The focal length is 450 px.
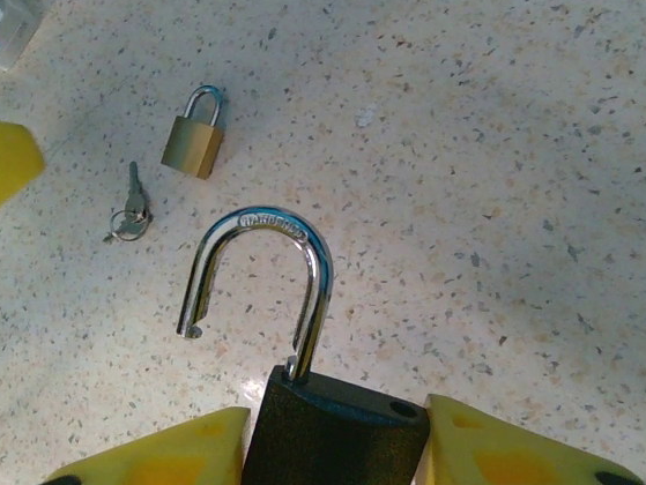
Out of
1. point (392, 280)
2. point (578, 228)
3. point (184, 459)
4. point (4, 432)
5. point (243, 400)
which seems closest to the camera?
point (184, 459)

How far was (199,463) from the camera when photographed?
66 mm

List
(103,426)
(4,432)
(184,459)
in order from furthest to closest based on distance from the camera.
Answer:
(4,432) → (103,426) → (184,459)

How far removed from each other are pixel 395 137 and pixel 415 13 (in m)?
0.051

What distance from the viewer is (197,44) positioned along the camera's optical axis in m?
0.227

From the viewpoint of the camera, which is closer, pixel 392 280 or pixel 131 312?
pixel 392 280

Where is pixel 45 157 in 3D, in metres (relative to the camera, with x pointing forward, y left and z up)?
(0.266, 0.162, 0.050)

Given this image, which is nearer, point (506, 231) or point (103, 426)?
point (506, 231)

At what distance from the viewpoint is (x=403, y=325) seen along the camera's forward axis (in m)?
0.170

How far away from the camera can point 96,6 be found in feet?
0.856

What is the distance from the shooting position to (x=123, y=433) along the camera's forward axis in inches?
8.64

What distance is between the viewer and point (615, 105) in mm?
150

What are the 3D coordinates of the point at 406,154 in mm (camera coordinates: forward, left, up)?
(177, -32, 34)

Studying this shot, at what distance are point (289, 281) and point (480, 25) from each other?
4.87 inches

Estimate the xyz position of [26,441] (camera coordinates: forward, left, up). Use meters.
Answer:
(0.247, 0.166, -0.111)

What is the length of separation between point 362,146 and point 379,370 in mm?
89

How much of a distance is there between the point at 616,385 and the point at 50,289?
27.1cm

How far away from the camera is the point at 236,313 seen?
0.659ft

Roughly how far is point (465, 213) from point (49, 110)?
0.247 m

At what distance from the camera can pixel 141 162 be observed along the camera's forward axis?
0.234m

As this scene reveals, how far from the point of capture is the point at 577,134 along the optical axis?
0.153 m

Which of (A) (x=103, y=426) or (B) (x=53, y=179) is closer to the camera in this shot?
(A) (x=103, y=426)

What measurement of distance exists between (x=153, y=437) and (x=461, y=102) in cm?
15.2
